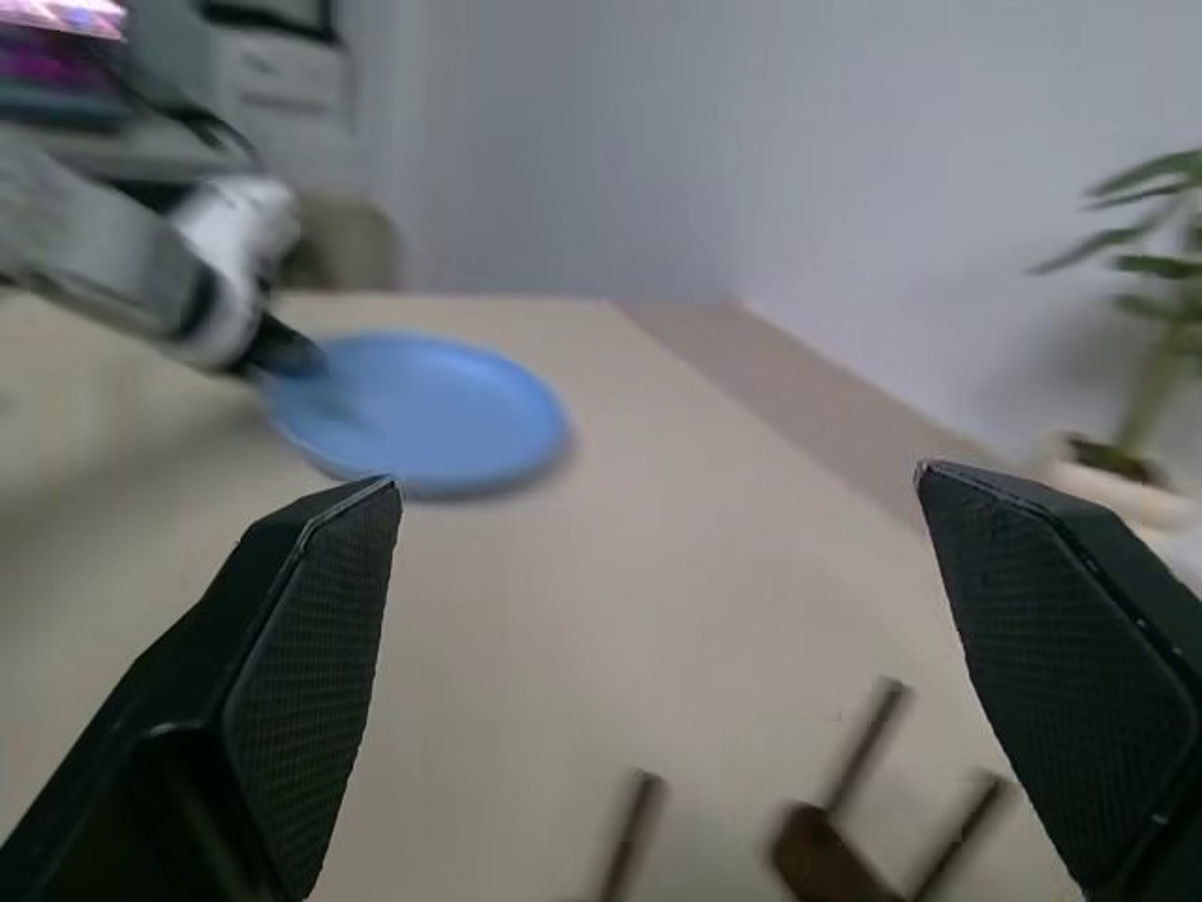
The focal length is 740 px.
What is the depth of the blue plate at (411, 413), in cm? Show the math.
True span ≈ 19.6 cm
Endpoints: (271, 377), (562, 452)
Span in the image = √((562 - 271)² + (452 - 377)²) = 301 px
Distance = focal length × true span / span in the image = 740 × 19.6 / 301 = 48.2 cm
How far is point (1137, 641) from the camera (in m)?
0.062
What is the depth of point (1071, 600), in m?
0.069
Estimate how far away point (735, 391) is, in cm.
67.1
